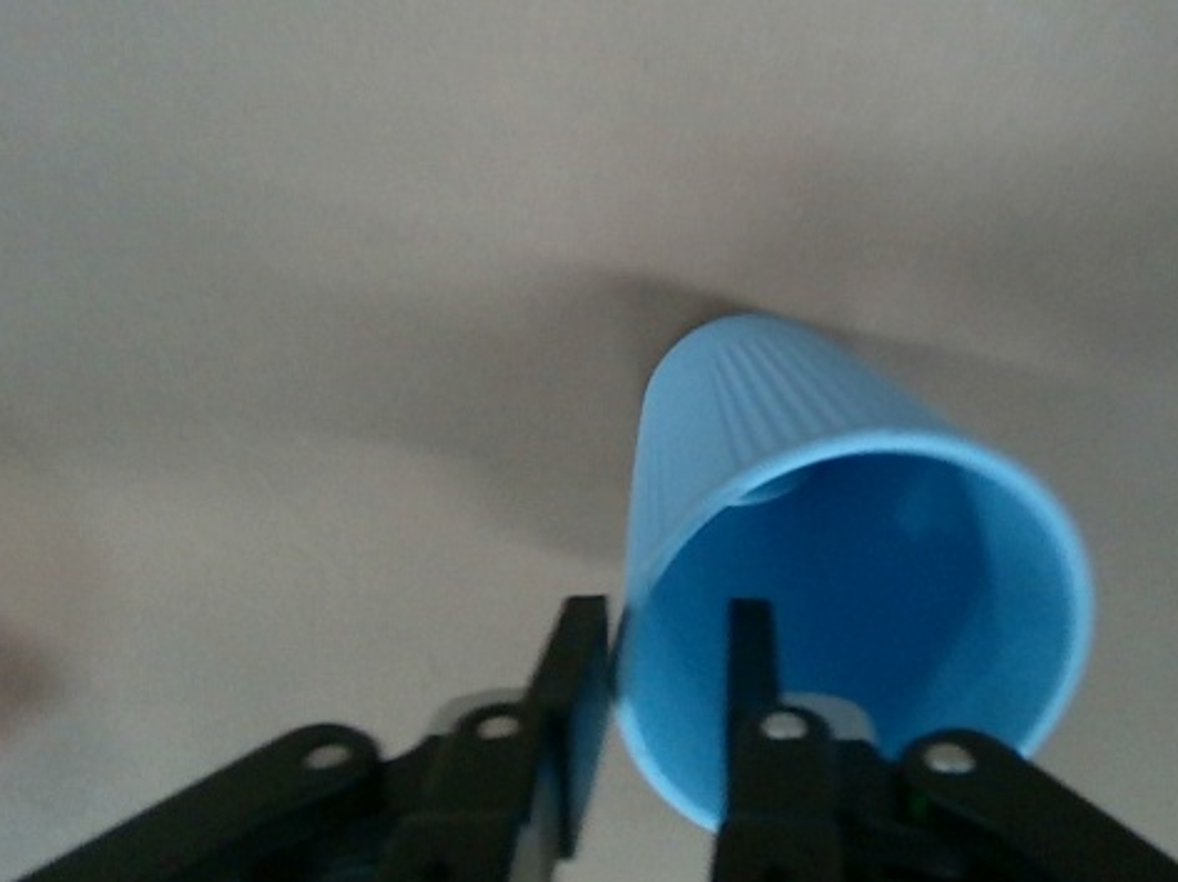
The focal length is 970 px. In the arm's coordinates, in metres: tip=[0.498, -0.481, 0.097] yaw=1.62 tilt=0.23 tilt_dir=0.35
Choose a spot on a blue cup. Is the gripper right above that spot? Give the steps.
Blue cup: at (920, 569)
Where the gripper would land: (664, 694)
Offset right in the image ≈ 0.055 m
Offset up in the image ≈ -0.003 m
Image right, in the arm's axes = (cos(yaw), sin(yaw)) = (cos(1.62), sin(1.62)) = (-0.049, 0.999)
Image up, in the arm's axes = (-sin(yaw), cos(yaw)) = (-0.999, -0.049)
Move = offset right * image right + offset up * image up = 0.055 * (-0.049, 0.999) + (-0.003) * (-0.999, -0.049) = (0.000, 0.055) m
Goal = tip + move = (0.498, -0.481) + (0.000, 0.055) = (0.498, -0.426) m
Distance to move = sqrt(0.000^2 + 0.055^2) = 0.055 m
Lined up (within 0.02 m)? 0.055 >= 0.02, so no
